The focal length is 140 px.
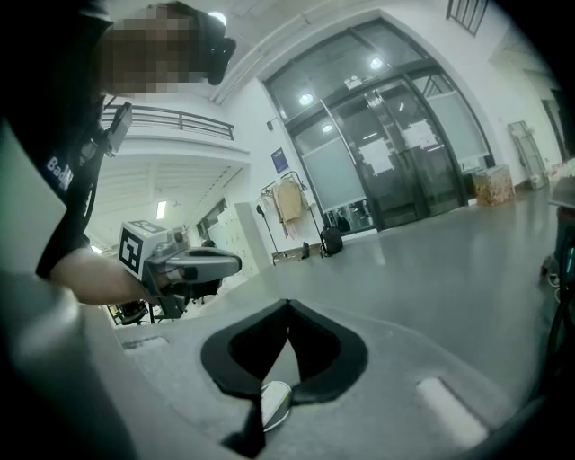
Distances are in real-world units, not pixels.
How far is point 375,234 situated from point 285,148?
2254 mm

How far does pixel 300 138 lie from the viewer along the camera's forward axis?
8.132 ft

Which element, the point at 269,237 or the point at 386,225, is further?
the point at 269,237

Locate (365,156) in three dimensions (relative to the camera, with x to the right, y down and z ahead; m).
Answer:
(1.267, -1.222, 1.948)

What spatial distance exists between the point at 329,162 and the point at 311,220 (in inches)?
45.18

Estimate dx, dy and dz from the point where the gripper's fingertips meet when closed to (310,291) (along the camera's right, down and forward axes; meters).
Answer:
(0.203, 0.529, 1.099)

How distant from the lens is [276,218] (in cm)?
281.8

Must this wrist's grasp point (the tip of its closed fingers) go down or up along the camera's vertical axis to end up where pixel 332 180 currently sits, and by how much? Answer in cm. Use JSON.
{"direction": "up", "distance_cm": 97.1}

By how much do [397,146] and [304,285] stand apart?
2.486 metres

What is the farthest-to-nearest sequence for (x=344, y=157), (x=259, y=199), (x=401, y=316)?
(x=259, y=199) > (x=344, y=157) > (x=401, y=316)

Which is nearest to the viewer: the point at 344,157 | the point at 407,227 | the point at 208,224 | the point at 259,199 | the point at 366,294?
the point at 366,294

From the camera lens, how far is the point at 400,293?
70.0cm

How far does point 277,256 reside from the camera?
3.027 metres

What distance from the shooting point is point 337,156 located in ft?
7.274

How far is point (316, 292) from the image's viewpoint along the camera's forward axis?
1.156 metres

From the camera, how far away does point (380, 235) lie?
6.286ft

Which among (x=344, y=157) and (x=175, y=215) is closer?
(x=344, y=157)

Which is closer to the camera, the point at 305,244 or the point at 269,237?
the point at 305,244

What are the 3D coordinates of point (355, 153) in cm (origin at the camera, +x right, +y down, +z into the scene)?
(112.2, -130.7, 201.2)

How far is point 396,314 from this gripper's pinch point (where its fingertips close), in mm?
862

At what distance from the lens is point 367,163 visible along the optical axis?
1.958 m

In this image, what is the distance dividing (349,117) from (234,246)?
3.634 m

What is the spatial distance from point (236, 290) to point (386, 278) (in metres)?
1.886

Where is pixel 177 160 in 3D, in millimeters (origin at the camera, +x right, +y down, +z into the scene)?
(-1793, -1110, 1671)

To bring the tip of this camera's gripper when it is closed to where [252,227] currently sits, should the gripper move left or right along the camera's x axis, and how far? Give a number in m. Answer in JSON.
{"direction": "left", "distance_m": 0.840}

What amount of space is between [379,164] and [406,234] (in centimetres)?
117.9

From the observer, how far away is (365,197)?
2143 mm
